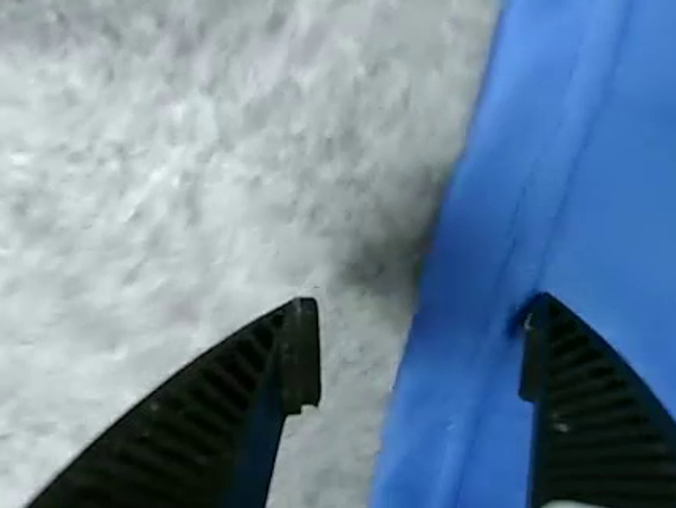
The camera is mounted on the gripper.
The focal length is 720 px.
Prompt: Which is further into the scene, the point at 406,106 or the point at 326,432?
Response: point at 326,432

Prompt: Which is further into the scene, the point at 334,293 or the point at 263,8?
Response: point at 334,293

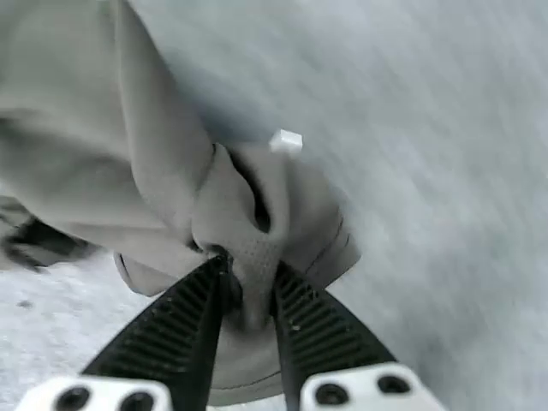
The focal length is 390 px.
Prompt: Which is further into the scene, the point at 478,322 or the point at 187,353?
Response: point at 478,322

